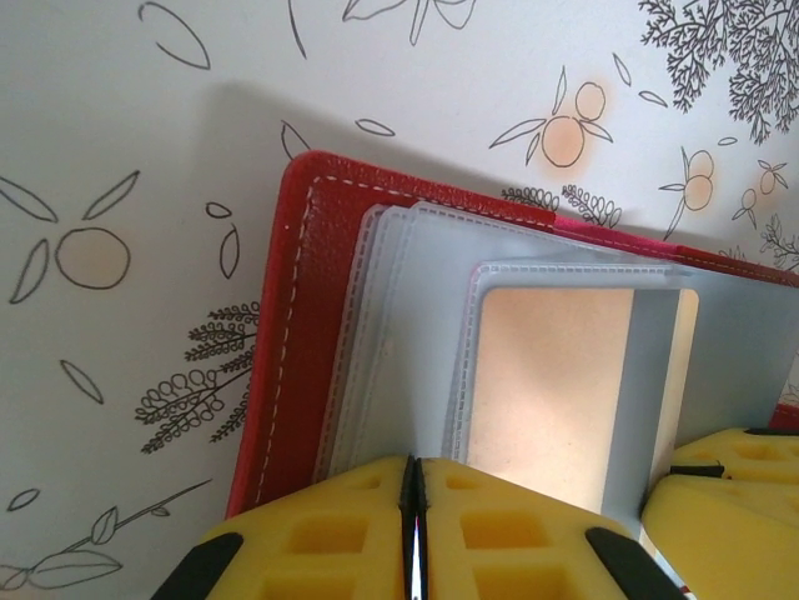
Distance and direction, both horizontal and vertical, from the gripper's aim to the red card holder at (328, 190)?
Left by 13 mm; up by 55 mm.
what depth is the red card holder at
72 mm.
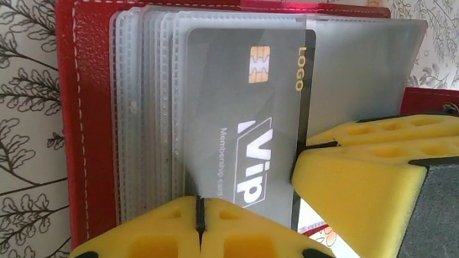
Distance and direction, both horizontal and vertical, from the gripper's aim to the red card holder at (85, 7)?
Left by 28 mm; up by 57 mm.
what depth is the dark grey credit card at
94 mm.
